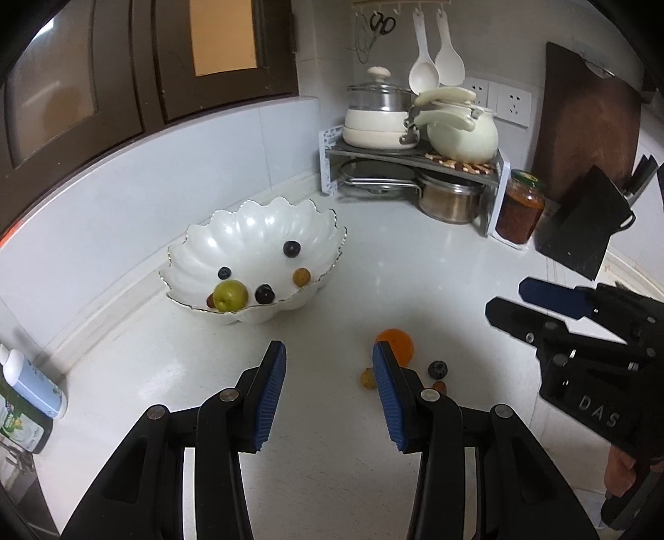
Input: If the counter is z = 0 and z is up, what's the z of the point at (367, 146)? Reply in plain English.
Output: Its height is 141 millimeters.
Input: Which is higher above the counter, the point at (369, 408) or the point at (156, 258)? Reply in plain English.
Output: The point at (156, 258) is higher.
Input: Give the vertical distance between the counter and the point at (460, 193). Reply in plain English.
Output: Its height is 82 millimeters.
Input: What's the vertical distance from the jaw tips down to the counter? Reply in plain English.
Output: The drop is 147 millimeters.
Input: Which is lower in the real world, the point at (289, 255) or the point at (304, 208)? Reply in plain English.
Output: It's the point at (289, 255).
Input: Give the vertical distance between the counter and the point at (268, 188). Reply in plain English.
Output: Its height is 62 millimeters.
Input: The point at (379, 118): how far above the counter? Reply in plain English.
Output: Its height is 205 millimeters.
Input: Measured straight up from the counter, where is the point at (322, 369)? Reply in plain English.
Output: Its height is 0 millimeters.
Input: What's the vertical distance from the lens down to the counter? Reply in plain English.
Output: The camera is at 261 millimeters.
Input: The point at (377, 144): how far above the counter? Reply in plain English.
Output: It's 150 millimeters up.
